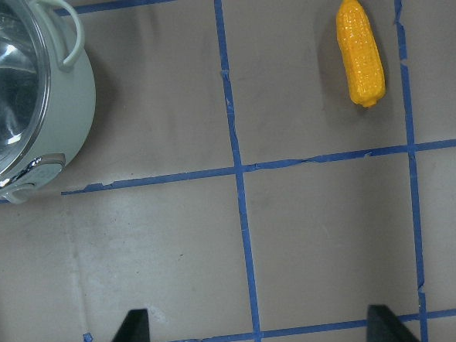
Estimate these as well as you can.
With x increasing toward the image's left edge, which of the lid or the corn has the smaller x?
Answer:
The corn.
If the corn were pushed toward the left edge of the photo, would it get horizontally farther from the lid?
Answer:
No.
